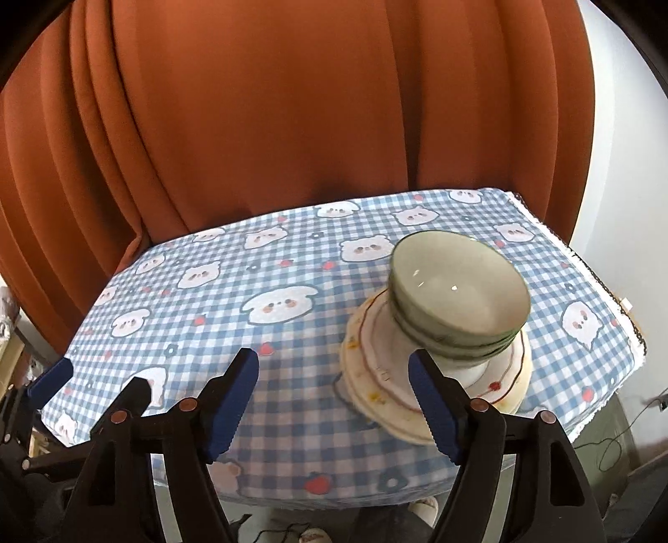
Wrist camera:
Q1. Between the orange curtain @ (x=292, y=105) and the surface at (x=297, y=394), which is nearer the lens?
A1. Should be the surface at (x=297, y=394).

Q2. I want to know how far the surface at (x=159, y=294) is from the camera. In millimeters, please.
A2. I'd estimate 455 millimeters.

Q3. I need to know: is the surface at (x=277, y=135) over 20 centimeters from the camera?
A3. Yes

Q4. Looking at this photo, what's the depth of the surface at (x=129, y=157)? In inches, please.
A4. The surface at (x=129, y=157) sits about 17.0 inches away.

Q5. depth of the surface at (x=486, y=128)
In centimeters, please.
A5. Around 49.0 centimeters.

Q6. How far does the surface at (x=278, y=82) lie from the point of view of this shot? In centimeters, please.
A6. 40.6 centimeters.

